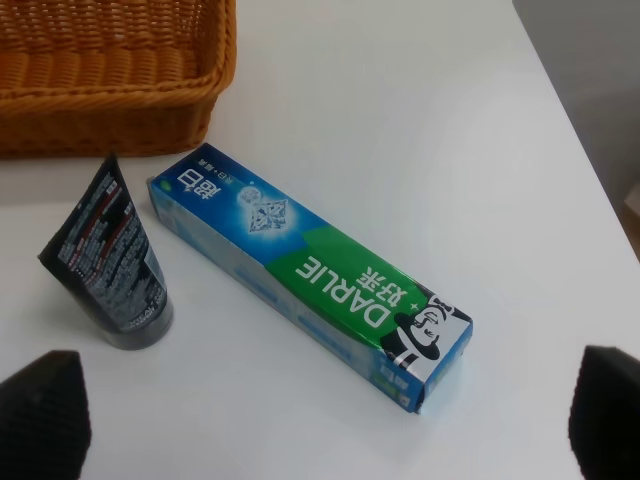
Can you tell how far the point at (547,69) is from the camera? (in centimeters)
95.3 cm
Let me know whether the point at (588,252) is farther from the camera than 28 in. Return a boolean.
false
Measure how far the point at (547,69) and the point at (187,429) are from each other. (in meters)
0.818 m
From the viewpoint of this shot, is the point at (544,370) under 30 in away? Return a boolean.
true
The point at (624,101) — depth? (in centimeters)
103.4 cm
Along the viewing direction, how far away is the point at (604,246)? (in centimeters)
46.4 cm
